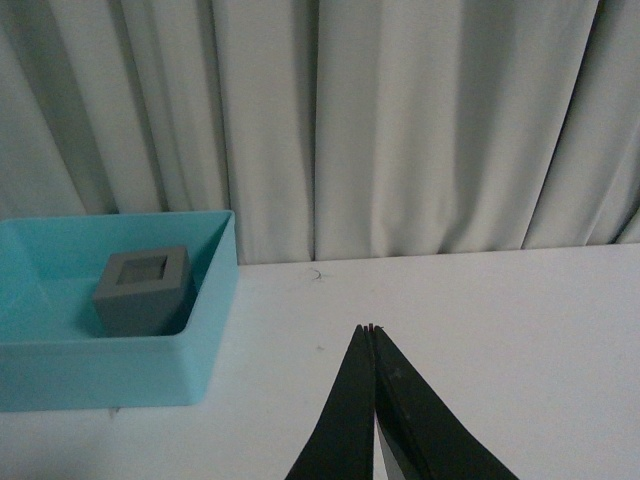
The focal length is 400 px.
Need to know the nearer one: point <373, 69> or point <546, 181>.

Point <373, 69>, by the look of it.

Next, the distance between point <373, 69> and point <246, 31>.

Just about 14.3 cm.

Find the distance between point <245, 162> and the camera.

Estimated at 50.7 cm.

